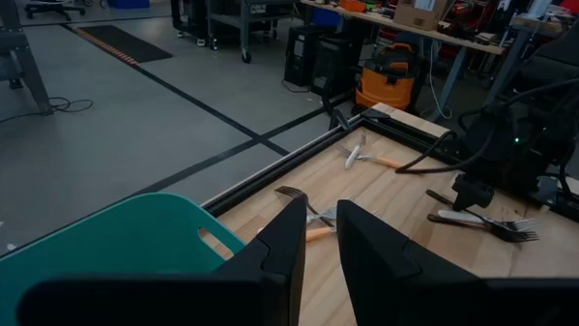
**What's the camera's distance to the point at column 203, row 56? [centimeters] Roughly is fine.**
approx. 371 centimeters

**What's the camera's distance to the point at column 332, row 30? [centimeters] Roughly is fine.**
approx. 320 centimeters

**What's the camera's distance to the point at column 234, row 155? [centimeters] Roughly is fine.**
approx. 214 centimeters

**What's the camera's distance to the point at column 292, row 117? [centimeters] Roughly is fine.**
approx. 269 centimeters

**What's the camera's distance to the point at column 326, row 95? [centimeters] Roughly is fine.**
approx. 298 centimeters

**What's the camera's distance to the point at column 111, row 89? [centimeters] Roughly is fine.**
approx. 276 centimeters

